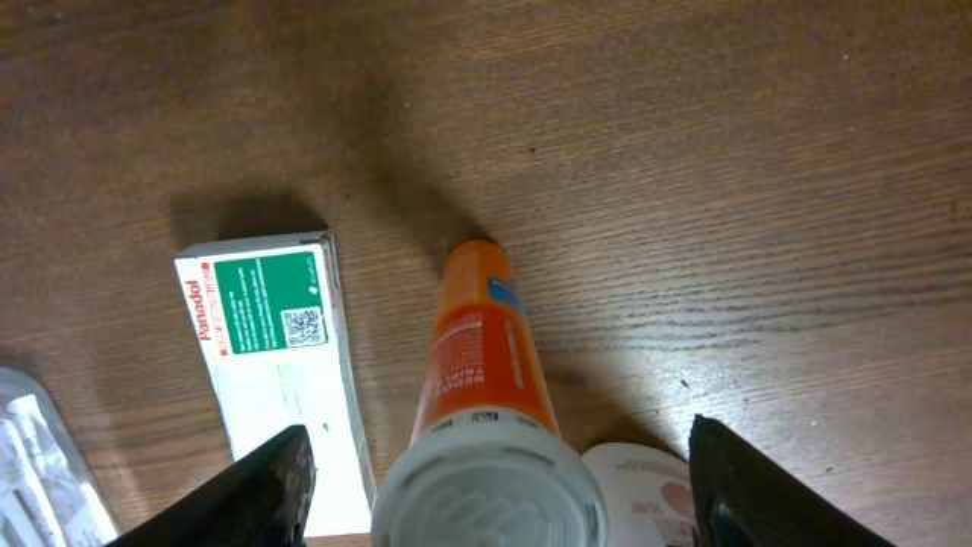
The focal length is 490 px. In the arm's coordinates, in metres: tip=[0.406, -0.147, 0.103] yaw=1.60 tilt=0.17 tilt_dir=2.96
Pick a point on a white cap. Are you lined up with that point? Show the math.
White cap: at (491, 486)
Where the gripper would land: (473, 288)
Error right in the image ≈ 0.001 m
Error up in the image ≈ 0.013 m, ignoring height (the point only appears below the landing spot because of the viewpoint)
Image right, in the arm's axes = (cos(yaw), sin(yaw)) = (cos(1.60), sin(1.60)) = (-0.029, 1.000)
Image up, in the arm's axes = (-sin(yaw), cos(yaw)) = (-1.000, -0.029)
Move = error right · image right + error up · image up = 0.001 · (-0.029, 1.000) + 0.013 · (-1.000, -0.029) = (-0.013, 0.001) m
Goal = tip + move = (0.406, -0.147) + (-0.013, 0.001) = (0.393, -0.146) m
Length of the move = √((-0.013)² + 0.001²) = 0.013 m
Lined up (within 0.02 m)? 0.013 < 0.02, so yes
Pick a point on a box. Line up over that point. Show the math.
Box: at (261, 283)
Where the gripper would land: (473, 288)
Error right in the image ≈ -0.073 m
Error up in the image ≈ 0.011 m
Image right, in the arm's axes = (cos(yaw), sin(yaw)) = (cos(1.60), sin(1.60)) = (-0.029, 1.000)
Image up, in the arm's axes = (-sin(yaw), cos(yaw)) = (-1.000, -0.029)
Move = error right · image right + error up · image up = -0.073 · (-0.029, 1.000) + 0.011 · (-1.000, -0.029) = (-0.009, -0.073) m
Goal = tip + move = (0.406, -0.147) + (-0.009, -0.073) = (0.397, -0.220) m
Length of the move = √((-0.009)² + (-0.073)²) = 0.074 m
Already lined up (within 0.02 m)? 0.074 ≥ 0.02, so no
